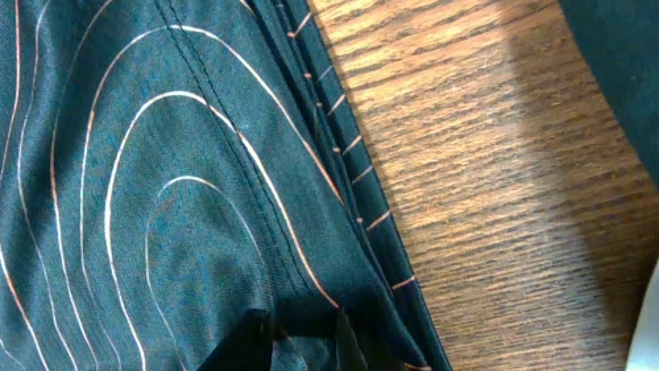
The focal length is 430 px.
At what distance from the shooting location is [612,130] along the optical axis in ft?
0.271

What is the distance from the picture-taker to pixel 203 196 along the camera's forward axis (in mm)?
99

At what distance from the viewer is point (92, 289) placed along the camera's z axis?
0.376 ft

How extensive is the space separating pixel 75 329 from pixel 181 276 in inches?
1.73

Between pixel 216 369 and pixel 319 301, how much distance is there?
3.6 centimetres

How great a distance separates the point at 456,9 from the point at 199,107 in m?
0.058

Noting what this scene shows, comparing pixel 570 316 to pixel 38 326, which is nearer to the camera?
pixel 570 316

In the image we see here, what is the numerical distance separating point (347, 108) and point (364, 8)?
20mm

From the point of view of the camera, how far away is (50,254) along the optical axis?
0.378 ft

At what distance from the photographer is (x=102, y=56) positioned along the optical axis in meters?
0.098

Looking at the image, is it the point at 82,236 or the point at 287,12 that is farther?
the point at 82,236

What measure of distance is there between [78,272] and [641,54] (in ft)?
0.433

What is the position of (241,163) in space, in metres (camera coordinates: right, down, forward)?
(-0.020, -0.005, 0.095)

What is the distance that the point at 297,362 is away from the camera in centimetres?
10.2

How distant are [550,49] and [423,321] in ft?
0.199

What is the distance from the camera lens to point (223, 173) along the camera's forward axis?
3.82 inches

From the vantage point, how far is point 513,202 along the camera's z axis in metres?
0.088

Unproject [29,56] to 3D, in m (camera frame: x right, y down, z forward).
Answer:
(-0.075, -0.032, 0.101)

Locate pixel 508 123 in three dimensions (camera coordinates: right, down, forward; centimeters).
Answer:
(3.5, -1.2, 8.6)

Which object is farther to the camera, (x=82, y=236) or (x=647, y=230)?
(x=82, y=236)

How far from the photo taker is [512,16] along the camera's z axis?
0.082 metres
